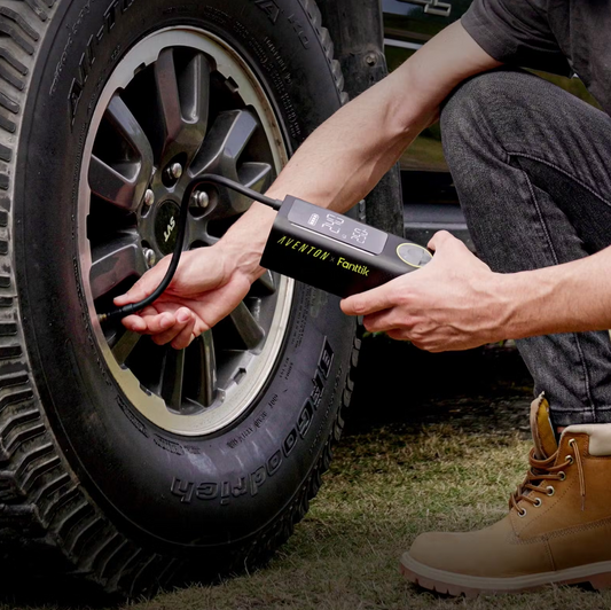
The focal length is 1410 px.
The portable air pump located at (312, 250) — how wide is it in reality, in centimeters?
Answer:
~7.9 centimeters
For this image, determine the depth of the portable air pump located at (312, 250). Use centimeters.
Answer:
~138.2 centimeters
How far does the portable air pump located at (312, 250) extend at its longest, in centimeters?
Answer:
~32.8 centimeters
